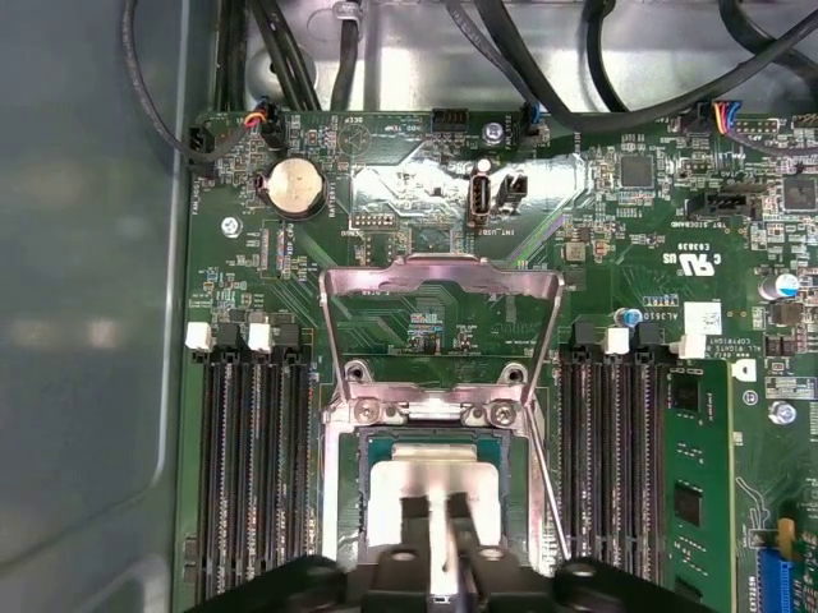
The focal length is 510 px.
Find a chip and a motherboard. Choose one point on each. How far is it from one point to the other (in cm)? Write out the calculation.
Chip: pixel (637, 166), depth ≈ 18.2 cm
Motherboard: pixel (447, 294), depth ≈ 18.0 cm
Difference in the image plane ≈ 8.3 cm
Depth difference = 18.2 - 18.0 = 0.2 cm
Total distance = sqrt(difference in the image plane^2 + depth difference^2) = sqrt(8.3^2 + 0.2^2) = 8.3 cm
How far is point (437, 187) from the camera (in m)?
0.183
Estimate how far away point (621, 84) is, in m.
0.198
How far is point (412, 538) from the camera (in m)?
0.120
